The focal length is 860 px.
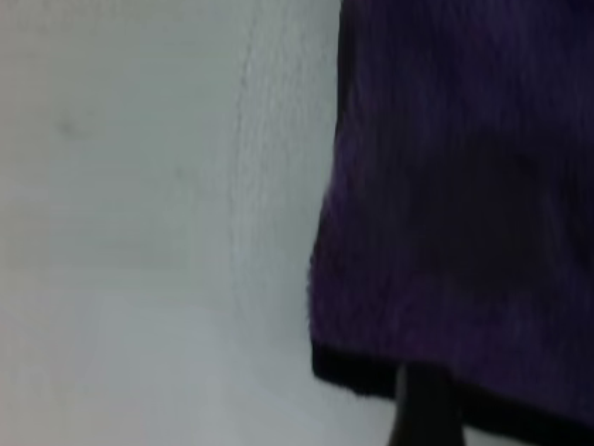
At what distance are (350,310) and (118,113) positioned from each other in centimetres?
7.4

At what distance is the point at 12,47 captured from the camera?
21.0 cm

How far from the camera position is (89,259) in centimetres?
21.6

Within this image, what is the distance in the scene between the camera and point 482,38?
18.6cm

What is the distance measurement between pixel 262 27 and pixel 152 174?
45 mm

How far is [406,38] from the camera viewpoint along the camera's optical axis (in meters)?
0.188

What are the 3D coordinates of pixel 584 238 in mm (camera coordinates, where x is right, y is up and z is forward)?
(66, -4, 197)

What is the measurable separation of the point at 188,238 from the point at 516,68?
0.088 meters

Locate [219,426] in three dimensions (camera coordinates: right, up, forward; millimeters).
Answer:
(-19, -51, 220)

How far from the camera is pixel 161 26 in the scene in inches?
8.17

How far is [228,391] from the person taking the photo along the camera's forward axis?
219 millimetres

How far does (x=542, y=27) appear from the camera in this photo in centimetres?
18.8

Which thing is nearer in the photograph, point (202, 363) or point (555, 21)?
point (555, 21)

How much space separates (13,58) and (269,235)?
2.98 inches

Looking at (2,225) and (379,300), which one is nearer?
(379,300)

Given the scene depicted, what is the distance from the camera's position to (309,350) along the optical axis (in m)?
0.216

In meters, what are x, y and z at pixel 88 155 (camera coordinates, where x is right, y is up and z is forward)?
(-0.051, 0.017, 0.213)

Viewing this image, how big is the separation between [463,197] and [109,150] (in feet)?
0.284

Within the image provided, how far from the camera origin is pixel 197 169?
0.212m

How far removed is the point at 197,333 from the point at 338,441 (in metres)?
0.045
